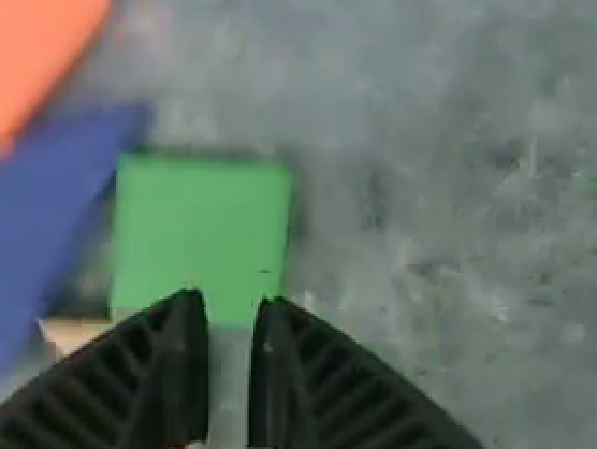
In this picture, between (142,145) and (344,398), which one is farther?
(142,145)

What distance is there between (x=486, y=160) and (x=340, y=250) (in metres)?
0.039

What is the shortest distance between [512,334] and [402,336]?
0.085 ft

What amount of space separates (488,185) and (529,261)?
2.0 cm

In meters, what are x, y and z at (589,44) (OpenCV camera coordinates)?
(0.066, -0.041, 0.225)

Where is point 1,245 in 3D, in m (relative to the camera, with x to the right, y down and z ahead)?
(-0.063, 0.005, 0.204)

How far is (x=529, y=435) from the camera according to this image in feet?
0.772

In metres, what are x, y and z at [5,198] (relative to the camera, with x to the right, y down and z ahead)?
(-0.062, -0.005, 0.203)

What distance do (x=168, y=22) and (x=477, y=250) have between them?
0.286ft

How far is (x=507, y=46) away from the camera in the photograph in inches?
8.71

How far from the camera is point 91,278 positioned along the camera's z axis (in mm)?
211

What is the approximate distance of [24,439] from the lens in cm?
10.1

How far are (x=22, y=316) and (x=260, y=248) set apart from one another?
0.173ft

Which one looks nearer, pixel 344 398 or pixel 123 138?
pixel 344 398

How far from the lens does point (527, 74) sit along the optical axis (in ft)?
0.732

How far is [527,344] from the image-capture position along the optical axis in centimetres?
23.2

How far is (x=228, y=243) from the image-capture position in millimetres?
205

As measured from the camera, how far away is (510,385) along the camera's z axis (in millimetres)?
233

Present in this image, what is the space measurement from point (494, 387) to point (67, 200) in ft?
0.351

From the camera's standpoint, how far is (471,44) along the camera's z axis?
0.720ft
